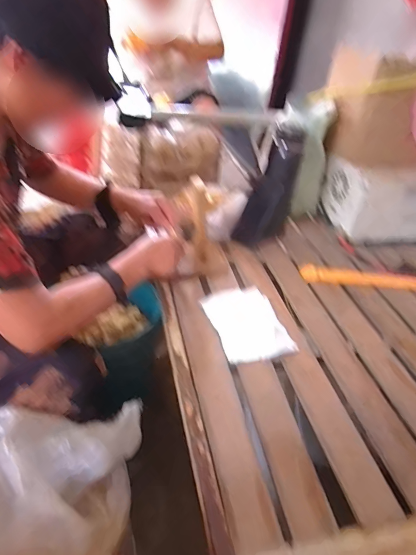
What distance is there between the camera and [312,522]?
439 millimetres

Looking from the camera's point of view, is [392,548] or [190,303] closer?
[392,548]

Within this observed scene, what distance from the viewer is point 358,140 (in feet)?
2.867

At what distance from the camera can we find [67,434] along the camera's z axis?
54.4 centimetres

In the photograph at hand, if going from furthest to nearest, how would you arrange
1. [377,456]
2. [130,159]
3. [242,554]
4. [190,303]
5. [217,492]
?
[130,159] > [190,303] > [377,456] > [217,492] > [242,554]

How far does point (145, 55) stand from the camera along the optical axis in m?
1.521

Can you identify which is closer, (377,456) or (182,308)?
(377,456)

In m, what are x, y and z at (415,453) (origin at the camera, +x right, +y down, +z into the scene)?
(0.284, 0.240, 0.512)

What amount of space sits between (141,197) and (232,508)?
0.573 meters

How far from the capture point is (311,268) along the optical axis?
816mm

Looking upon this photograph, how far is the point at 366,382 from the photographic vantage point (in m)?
0.612

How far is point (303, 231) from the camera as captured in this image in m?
1.045

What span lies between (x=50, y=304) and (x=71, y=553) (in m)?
0.339

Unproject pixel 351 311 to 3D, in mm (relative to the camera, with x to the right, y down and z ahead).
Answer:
(283, 68, 741)

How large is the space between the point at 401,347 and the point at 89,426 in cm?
54.5

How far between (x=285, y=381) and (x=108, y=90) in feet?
1.678

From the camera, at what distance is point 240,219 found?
87.5 cm

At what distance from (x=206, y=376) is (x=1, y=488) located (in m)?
0.314

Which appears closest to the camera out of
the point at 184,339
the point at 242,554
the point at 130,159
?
the point at 242,554

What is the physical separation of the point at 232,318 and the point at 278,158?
370 millimetres

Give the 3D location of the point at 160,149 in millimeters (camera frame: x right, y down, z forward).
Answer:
(-127, -344, 1008)

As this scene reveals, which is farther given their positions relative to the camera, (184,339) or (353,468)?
(184,339)

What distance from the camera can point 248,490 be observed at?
1.495ft
